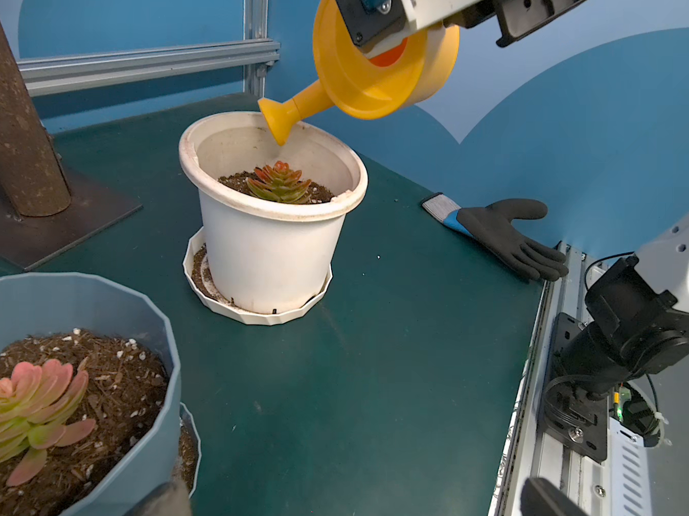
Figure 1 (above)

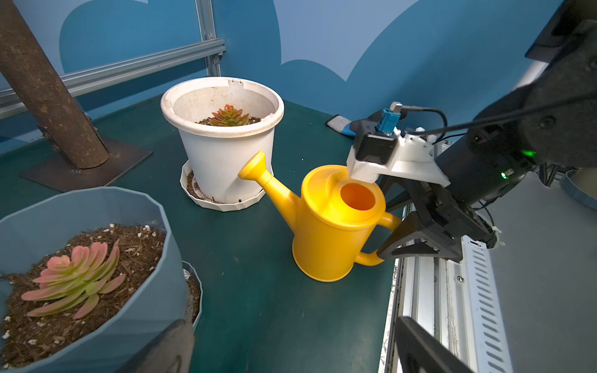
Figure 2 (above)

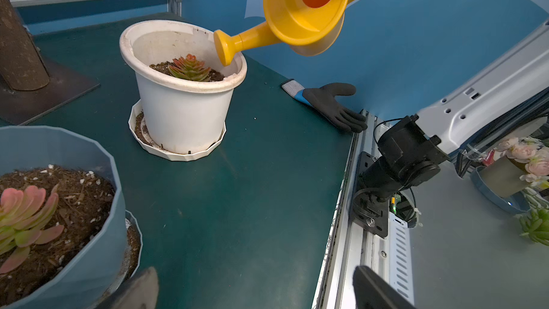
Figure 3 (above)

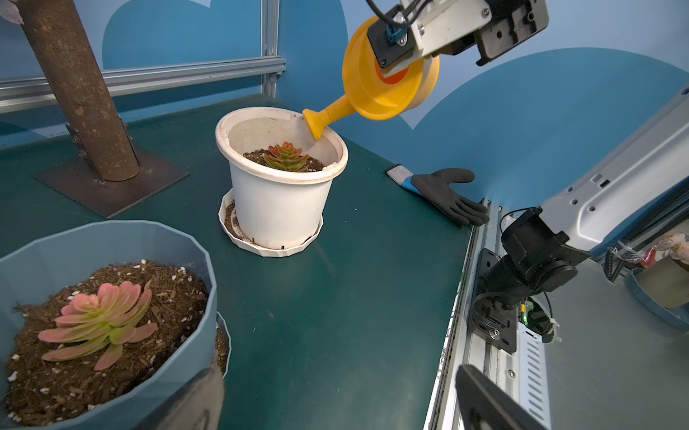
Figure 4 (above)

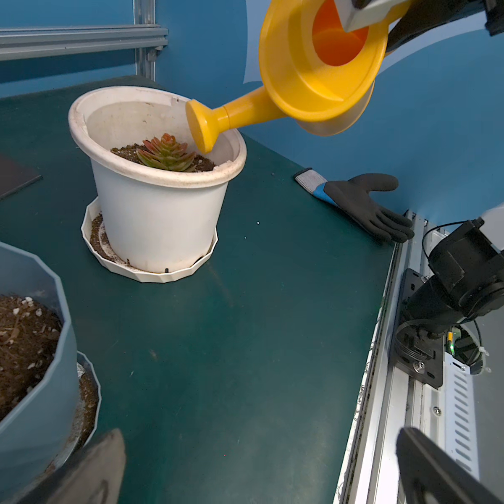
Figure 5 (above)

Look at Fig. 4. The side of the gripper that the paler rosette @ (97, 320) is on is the left.
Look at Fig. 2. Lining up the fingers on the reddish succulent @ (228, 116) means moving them 3.8 inches left and 2.2 inches up.
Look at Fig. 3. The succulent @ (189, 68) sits 10.7 inches from the gripper's fingertips.
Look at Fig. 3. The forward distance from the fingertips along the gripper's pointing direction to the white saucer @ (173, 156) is 8.8 inches.
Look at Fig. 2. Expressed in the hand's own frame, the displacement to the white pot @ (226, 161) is 3.7 inches left, 0.3 inches up and 8.5 inches forward.
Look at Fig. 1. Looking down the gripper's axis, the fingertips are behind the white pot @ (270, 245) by 8.4 inches.
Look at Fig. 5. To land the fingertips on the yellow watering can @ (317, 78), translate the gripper 1.7 inches right, 4.5 inches up and 7.4 inches forward.
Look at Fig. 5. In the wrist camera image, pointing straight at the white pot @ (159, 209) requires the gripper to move up.
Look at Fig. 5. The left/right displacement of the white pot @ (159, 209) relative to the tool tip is 3.7 inches left.
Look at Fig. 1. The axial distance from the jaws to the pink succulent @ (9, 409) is 2.5 inches.
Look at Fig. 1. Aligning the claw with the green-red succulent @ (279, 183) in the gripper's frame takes 2.8 inches left and 1.1 inches up.
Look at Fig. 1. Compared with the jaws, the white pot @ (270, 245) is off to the left.
